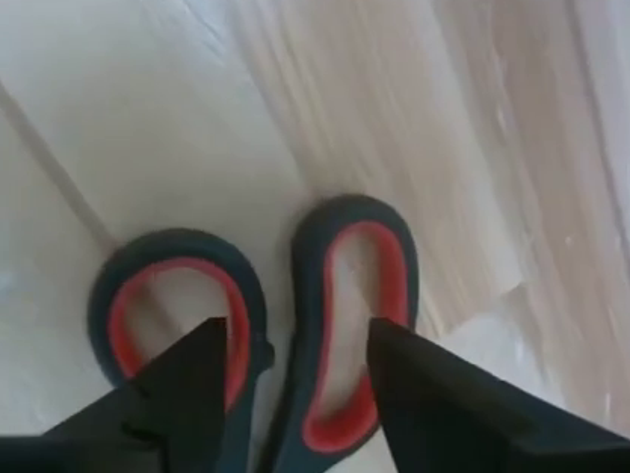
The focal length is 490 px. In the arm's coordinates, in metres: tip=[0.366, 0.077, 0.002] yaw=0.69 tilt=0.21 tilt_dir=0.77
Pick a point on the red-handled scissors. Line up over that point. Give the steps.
Red-handled scissors: pixel (349, 318)
Where the gripper would land: (290, 317)
Gap right in the image ≈ 0.017 m
Gap up in the image ≈ -0.003 m
Image right, in the arm's axes = (cos(yaw), sin(yaw)) = (cos(0.69), sin(0.69)) = (0.771, 0.637)
Image up, in the arm's axes = (-sin(yaw), cos(yaw)) = (-0.637, 0.771)
Move = gap right × image right + gap up × image up = 0.017 × (0.771, 0.637) + (-0.003) × (-0.637, 0.771) = (0.015, 0.009) m
Goal = tip + move = (0.366, 0.077) + (0.015, 0.009) = (0.381, 0.086) m
Length of the move = √(0.015² + 0.009²) = 0.017 m
Lined up before the move (within 0.02 m)? 0.017 < 0.02, so yes
